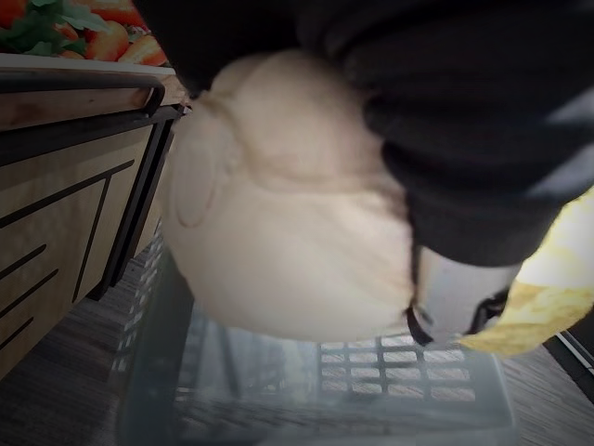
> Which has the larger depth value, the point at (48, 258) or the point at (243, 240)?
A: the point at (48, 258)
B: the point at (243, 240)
A
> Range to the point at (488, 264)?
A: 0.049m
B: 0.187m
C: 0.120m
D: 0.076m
D
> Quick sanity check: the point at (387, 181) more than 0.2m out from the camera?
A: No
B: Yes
A
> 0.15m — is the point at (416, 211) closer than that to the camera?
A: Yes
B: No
A
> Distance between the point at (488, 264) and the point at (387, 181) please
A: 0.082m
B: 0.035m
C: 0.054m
B
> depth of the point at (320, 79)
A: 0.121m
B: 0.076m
B
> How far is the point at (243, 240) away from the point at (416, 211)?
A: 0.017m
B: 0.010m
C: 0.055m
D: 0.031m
C
